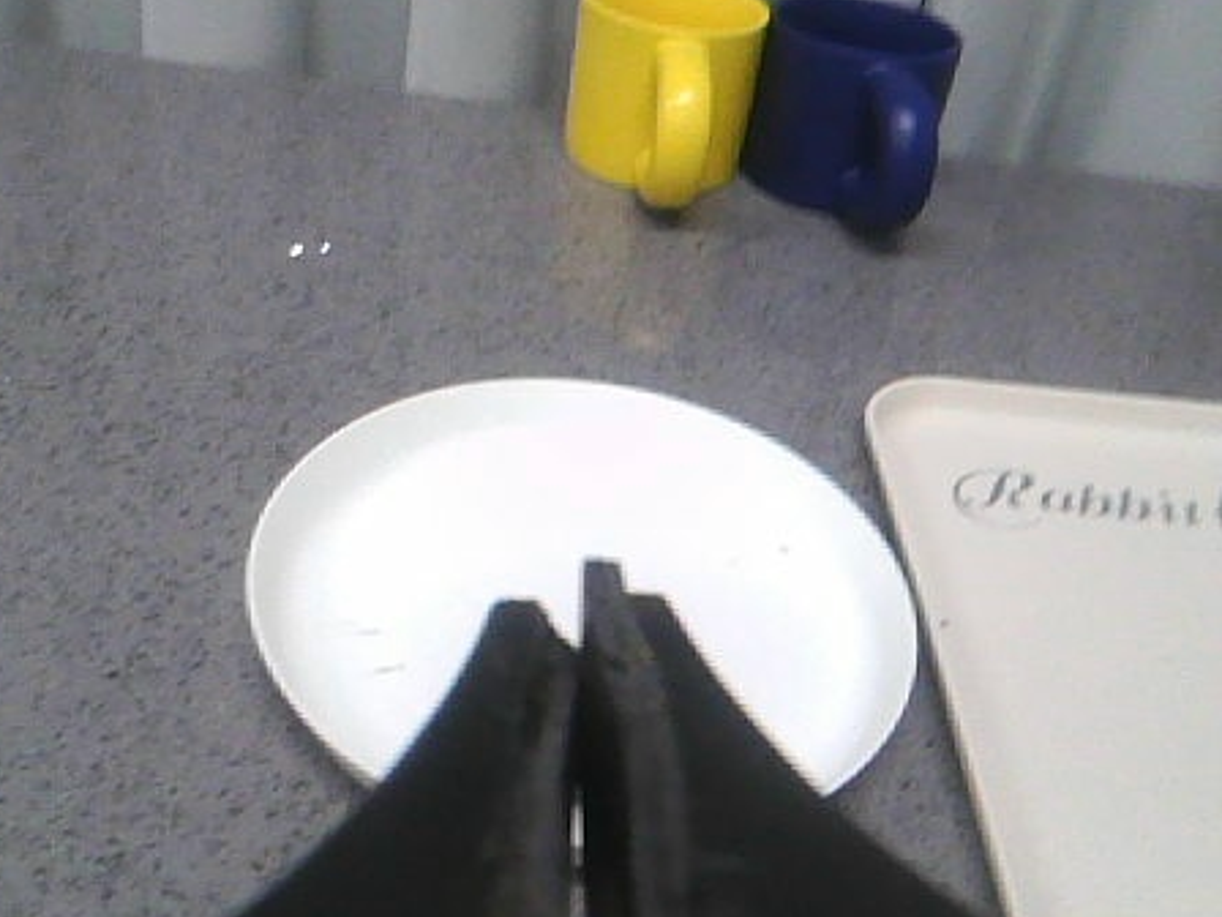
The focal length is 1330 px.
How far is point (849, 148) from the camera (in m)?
0.599
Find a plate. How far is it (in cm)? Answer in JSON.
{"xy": [456, 498], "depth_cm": 42.1}
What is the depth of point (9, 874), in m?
0.301
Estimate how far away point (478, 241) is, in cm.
56.5
